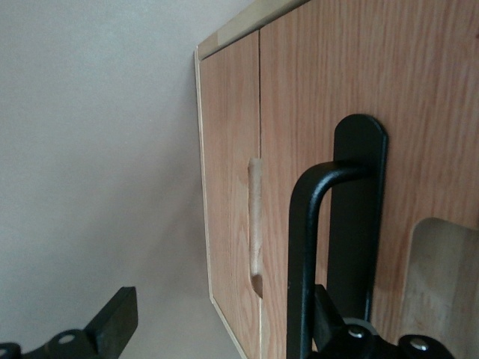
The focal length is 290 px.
Gripper needs to face the top drawer at 329,113. What's the shift across and up/down? Round it.
Answer:
6 centimetres to the right, 9 centimetres up
What two moves in the plane perpendicular to the gripper's axis would put the TCP in line with the black bar handle at 314,247? Round it.
Answer:
4 centimetres to the right, 3 centimetres up
How far from the camera would you say the top drawer at 329,113 is? Round it.
Answer:
15 centimetres
